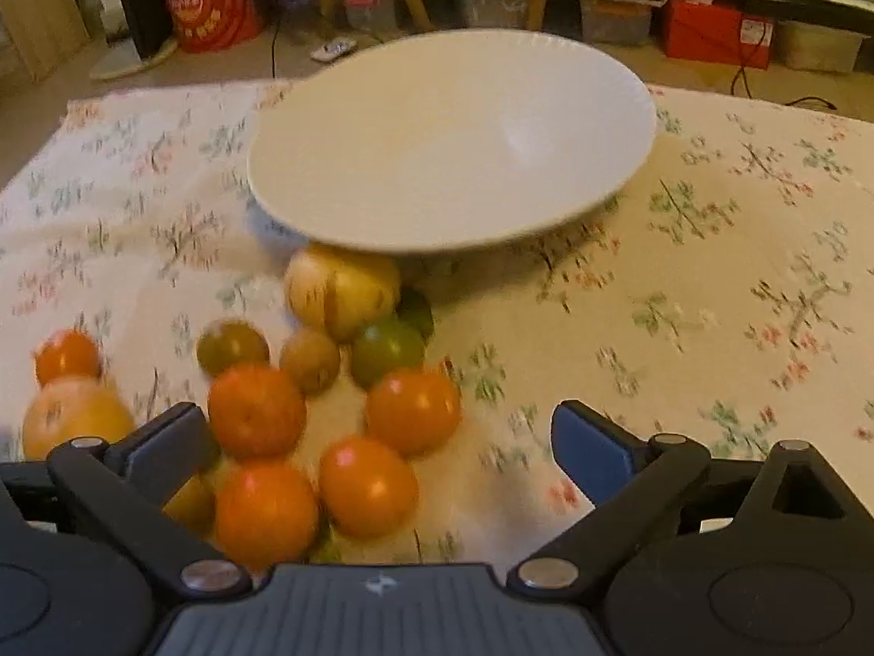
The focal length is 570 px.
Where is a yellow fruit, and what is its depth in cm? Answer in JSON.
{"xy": [338, 292], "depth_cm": 22.8}
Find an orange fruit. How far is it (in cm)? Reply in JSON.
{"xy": [368, 486], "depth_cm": 17.6}
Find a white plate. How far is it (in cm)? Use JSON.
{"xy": [453, 140], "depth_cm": 32.5}
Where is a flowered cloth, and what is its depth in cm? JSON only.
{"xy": [790, 271], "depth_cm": 22.3}
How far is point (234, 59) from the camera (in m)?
1.216
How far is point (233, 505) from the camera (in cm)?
17.4
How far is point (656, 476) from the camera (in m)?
0.076
